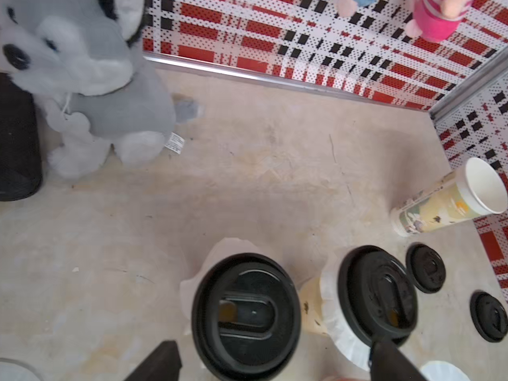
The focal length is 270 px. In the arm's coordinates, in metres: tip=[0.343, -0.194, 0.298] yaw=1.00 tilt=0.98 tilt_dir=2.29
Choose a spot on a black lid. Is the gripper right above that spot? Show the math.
Black lid: pixel (247, 314)
Going straight down, the gripper lands at: (217, 348)
Offset right in the image ≈ 0.021 m
Offset up in the image ≈ 0.021 m
Image right, in the arm's axes = (cos(yaw), sin(yaw)) = (cos(1.00), sin(1.00)) = (0.540, 0.841)
Image up, in the arm's axes = (-sin(yaw), cos(yaw)) = (-0.841, 0.540)
Move = offset right * image right + offset up * image up = 0.021 * (0.540, 0.841) + 0.021 * (-0.841, 0.540) = (-0.006, 0.029) m
New position = tip + move = (0.343, -0.194) + (-0.006, 0.029) = (0.337, -0.165) m
Distance to move = sqrt((-0.006)^2 + 0.029^2) = 0.030 m
Lined up (within 0.02 m)? 0.030 >= 0.02, so no
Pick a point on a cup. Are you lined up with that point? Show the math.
Cup: pixel (470, 195)
Going straight down, the gripper lands at: (217, 348)
Offset right in the image ≈ 0.361 m
Offset up in the image ≈ 0.184 m
Image right, in the arm's axes = (cos(yaw), sin(yaw)) = (cos(1.00), sin(1.00)) = (0.540, 0.841)
Image up, in the arm's axes = (-sin(yaw), cos(yaw)) = (-0.841, 0.540)
Move = offset right * image right + offset up * image up = 0.361 * (0.540, 0.841) + 0.184 * (-0.841, 0.540) = (0.040, 0.403) m
New position = tip + move = (0.343, -0.194) + (0.040, 0.403) = (0.383, 0.209) m
Distance to move = sqrt(0.040^2 + 0.403^2) = 0.405 m
Lined up (within 0.02 m)? 0.405 >= 0.02, so no
